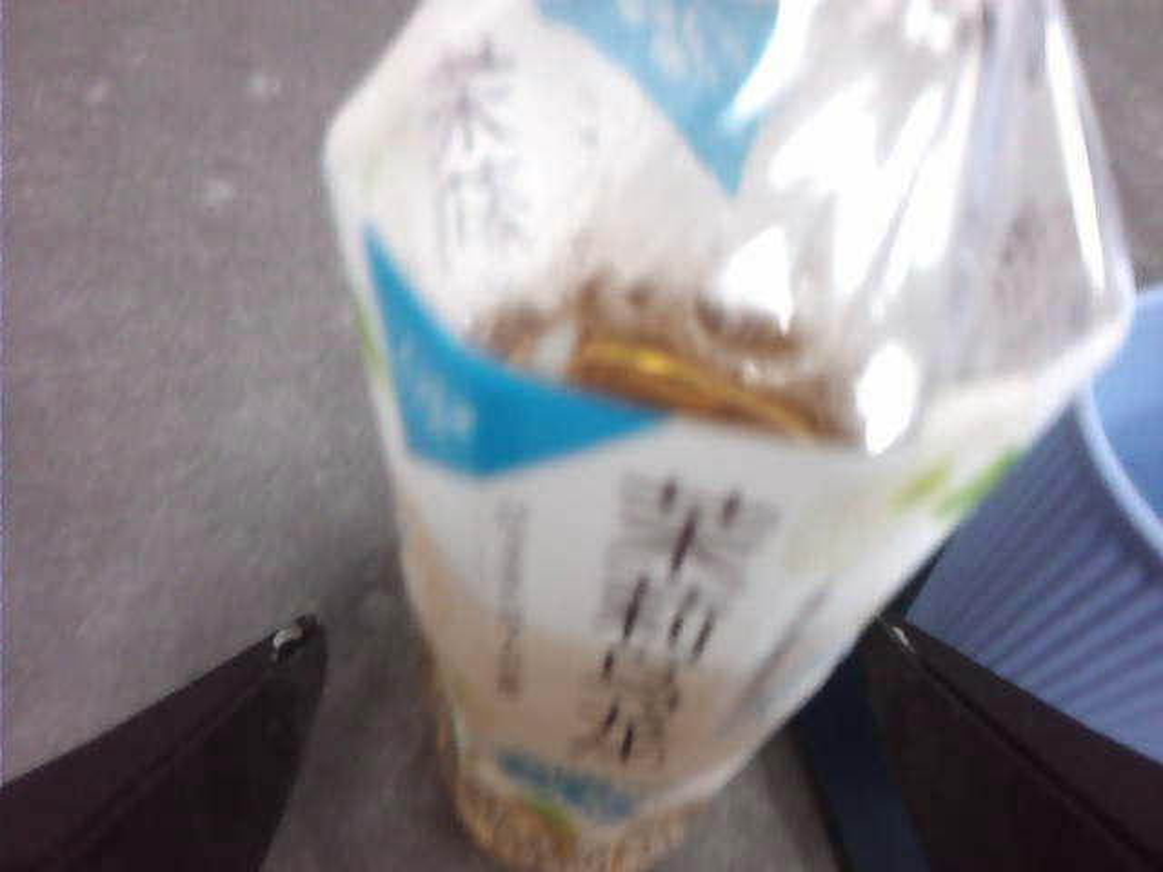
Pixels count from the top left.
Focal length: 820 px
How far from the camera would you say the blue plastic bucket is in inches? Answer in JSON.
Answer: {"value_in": 5.8}
